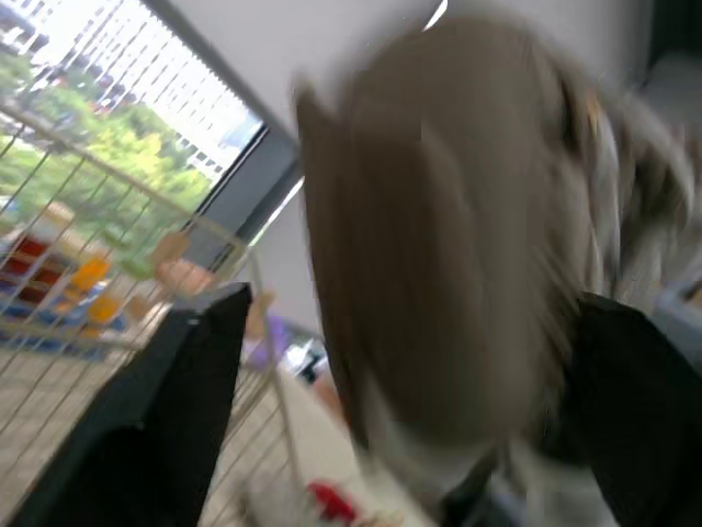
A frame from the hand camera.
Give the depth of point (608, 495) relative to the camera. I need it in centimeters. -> Relative to the camera, point (608, 495) sits at a depth of 7.4cm.
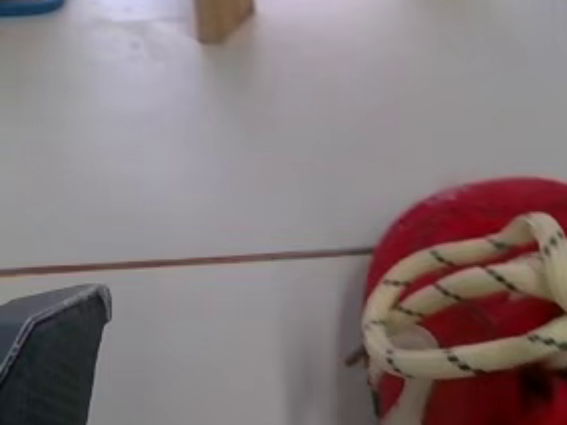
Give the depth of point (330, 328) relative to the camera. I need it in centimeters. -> Relative to the camera, point (330, 328) sits at a depth of 22.6cm.
